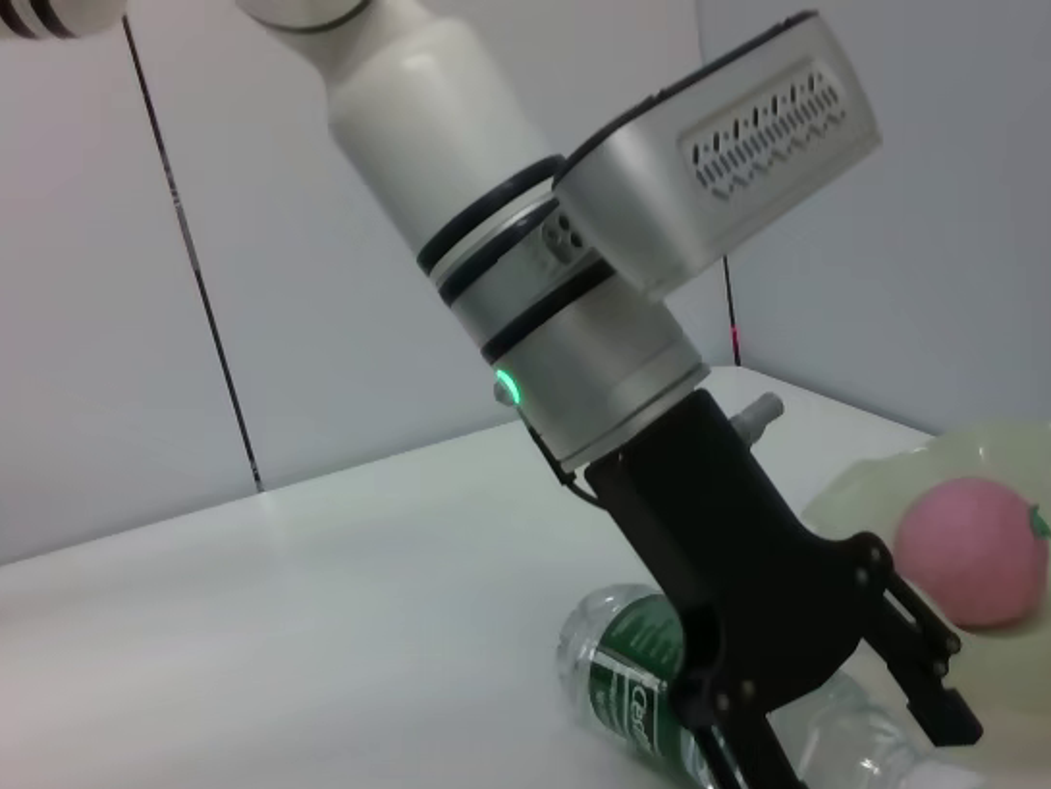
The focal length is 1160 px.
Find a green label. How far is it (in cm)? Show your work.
Position in the image: (639, 651)
Edge pixels: (634, 603), (636, 745)
Size in the image = sqrt((636 - 634)**2 + (745 - 603)**2) = 142 px
Actual size ~ 5.5 cm
Depth = focal length * actual size / size in the image = 1160 * 5.5 / 142 = 44.9 cm
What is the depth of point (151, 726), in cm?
57.1
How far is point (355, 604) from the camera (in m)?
0.660
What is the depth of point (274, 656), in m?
0.618
